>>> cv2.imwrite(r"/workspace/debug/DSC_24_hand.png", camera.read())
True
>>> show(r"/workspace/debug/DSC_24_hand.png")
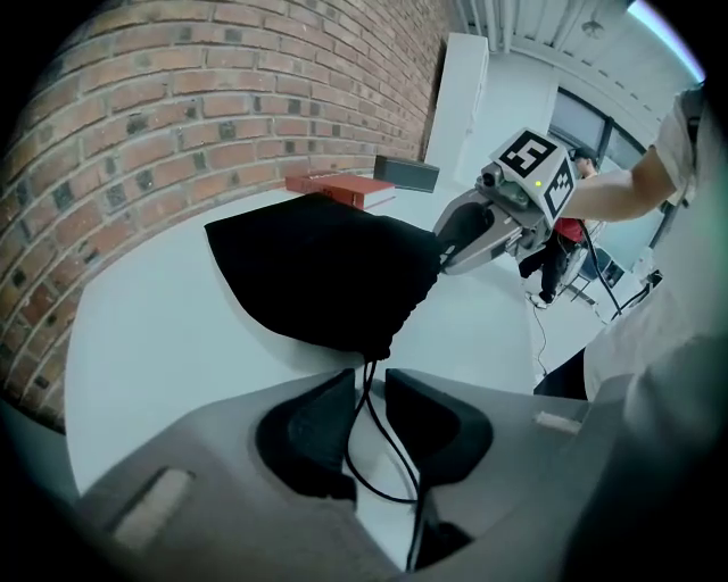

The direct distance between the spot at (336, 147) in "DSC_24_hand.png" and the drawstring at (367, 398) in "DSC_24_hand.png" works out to 71.7 cm.
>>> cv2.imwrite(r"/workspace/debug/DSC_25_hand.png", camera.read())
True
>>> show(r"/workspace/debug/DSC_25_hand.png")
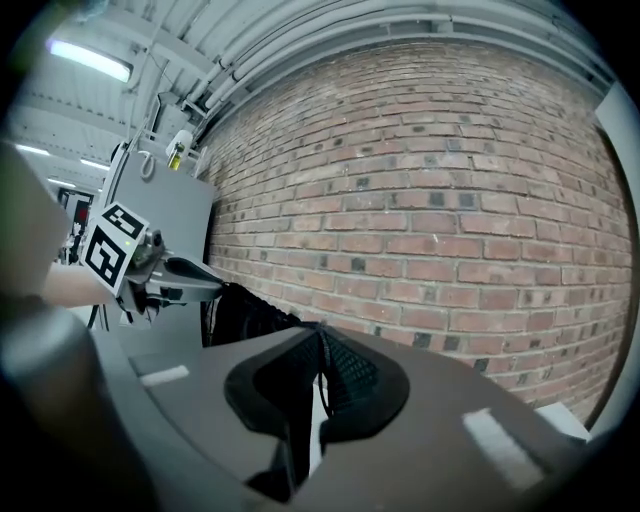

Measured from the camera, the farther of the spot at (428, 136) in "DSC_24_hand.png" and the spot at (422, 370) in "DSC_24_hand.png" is the spot at (428, 136) in "DSC_24_hand.png".
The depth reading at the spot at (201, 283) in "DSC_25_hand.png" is 16.9 cm.
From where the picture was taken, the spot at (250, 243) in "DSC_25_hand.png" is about 60.0 cm away.
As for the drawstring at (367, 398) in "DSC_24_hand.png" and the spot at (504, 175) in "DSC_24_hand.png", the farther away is the spot at (504, 175) in "DSC_24_hand.png".
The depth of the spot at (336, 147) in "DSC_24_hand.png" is 50.9 cm.
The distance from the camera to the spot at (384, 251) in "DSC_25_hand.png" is 36.5 cm.
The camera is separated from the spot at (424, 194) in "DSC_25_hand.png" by 32.6 cm.
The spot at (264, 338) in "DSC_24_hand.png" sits 11.9 cm from the camera.
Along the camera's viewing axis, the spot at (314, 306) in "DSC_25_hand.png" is 44.0 cm out.
